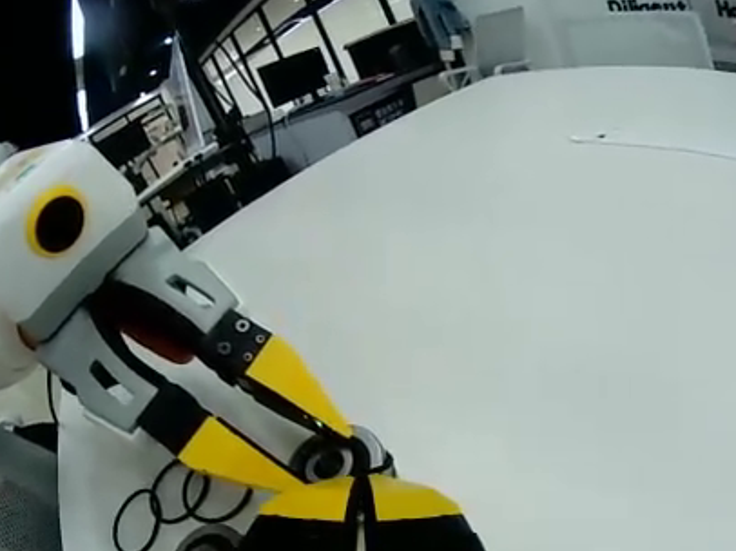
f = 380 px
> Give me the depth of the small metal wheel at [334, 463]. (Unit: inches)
5.0 in
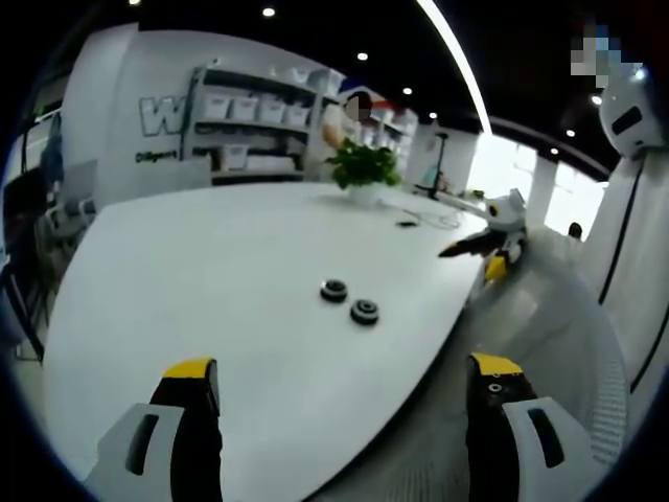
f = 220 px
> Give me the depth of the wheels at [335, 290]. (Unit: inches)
13.5 in
